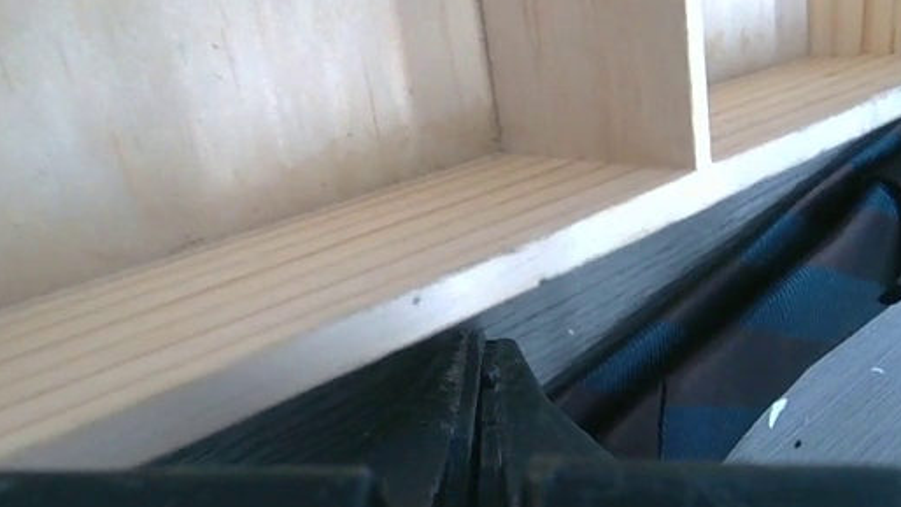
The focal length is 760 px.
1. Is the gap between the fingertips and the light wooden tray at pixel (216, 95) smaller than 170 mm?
yes
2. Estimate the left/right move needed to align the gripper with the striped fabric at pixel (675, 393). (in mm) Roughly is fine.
47 mm to the right to line up with the striped fabric at pixel (675, 393).
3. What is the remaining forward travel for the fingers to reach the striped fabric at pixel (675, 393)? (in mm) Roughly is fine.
About 8 mm.
